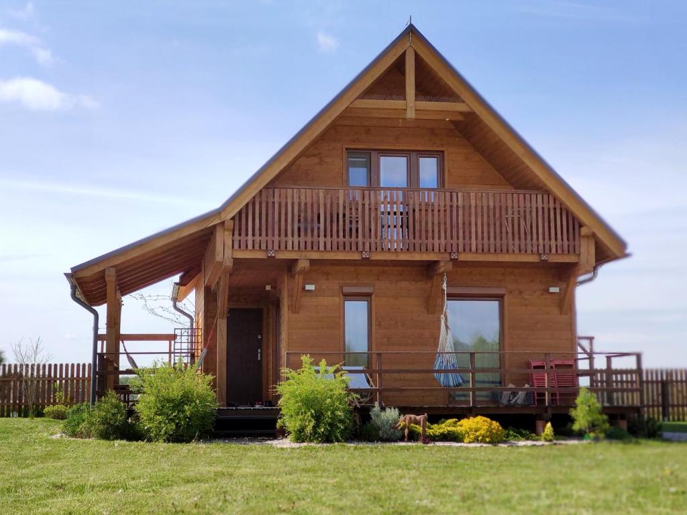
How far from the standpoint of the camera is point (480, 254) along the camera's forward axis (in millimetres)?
16562

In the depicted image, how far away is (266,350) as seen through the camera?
70.8 ft

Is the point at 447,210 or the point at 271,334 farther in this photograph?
the point at 271,334

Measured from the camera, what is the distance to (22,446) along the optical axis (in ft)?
50.9

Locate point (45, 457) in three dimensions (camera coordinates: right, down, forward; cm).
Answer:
(-486, 326, 1380)

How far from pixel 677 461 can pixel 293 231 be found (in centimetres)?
1366

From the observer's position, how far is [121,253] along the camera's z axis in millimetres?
16781

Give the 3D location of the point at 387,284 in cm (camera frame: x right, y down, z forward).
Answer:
(91, 56, 1755)

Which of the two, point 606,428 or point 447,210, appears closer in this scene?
point 606,428

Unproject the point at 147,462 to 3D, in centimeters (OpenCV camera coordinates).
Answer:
(-285, 299, 1234)

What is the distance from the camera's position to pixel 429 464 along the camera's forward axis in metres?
8.22

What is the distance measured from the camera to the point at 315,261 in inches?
677

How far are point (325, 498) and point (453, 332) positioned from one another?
29.6ft

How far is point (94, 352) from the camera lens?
16.9 metres

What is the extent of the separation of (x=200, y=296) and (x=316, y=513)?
1438 cm

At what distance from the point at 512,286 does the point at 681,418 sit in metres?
14.7

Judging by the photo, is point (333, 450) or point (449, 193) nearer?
point (333, 450)

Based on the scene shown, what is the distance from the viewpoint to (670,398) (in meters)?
3.02

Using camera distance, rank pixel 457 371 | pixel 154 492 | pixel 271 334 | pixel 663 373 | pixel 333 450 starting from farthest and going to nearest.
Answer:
1. pixel 271 334
2. pixel 457 371
3. pixel 333 450
4. pixel 154 492
5. pixel 663 373

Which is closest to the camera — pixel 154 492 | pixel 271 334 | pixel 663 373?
pixel 663 373

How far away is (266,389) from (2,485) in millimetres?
9855

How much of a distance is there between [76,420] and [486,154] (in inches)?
392

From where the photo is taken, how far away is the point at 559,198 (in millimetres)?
16594
